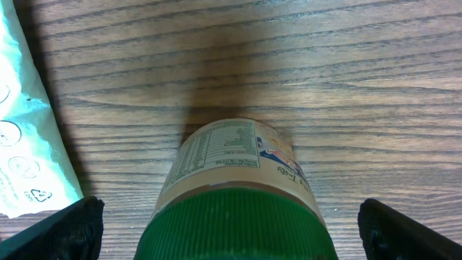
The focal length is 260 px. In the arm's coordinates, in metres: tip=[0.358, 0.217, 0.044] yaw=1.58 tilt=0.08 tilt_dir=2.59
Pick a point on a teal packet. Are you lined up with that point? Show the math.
Teal packet: pixel (16, 126)
Spot straight below the gripper: (234, 148)
Offset right in the picture: about -0.095 m
Offset up in the picture: about 0.023 m
Picture right, in the arm's axes = (cos(yaw), sin(yaw)) = (cos(1.58), sin(1.58)) = (-0.009, 1.000)
Picture up, in the arm's axes = (-sin(yaw), cos(yaw)) = (-1.000, -0.009)
Move = offset right * picture right + offset up * picture up = -0.095 * (-0.009, 1.000) + 0.023 * (-1.000, -0.009) = (-0.022, -0.095) m
New position = tip + move = (0.358, 0.217) + (-0.022, -0.095) = (0.336, 0.122) m
Length of the move = sqrt((-0.022)^2 + (-0.095)^2) = 0.098 m
Lined up (within 0.02 m)? 0.098 >= 0.02, so no
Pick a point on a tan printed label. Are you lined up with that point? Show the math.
Tan printed label: pixel (232, 162)
Spot straight below the gripper: (234, 148)
Offset right in the picture: about -0.002 m
Offset up in the picture: about 0.021 m, ignoring height (the point only appears below the landing spot because of the viewpoint)
Picture right, in the arm's axes = (cos(yaw), sin(yaw)) = (cos(1.58), sin(1.58)) = (-0.009, 1.000)
Picture up, in the arm's axes = (-sin(yaw), cos(yaw)) = (-1.000, -0.009)
Move = offset right * picture right + offset up * picture up = -0.002 * (-0.009, 1.000) + 0.021 * (-1.000, -0.009) = (-0.021, -0.002) m
New position = tip + move = (0.358, 0.217) + (-0.021, -0.002) = (0.337, 0.215) m
Length of the move = sqrt((-0.021)^2 + (-0.002)^2) = 0.021 m
Lined up (within 0.02 m)? 0.021 >= 0.02, so no
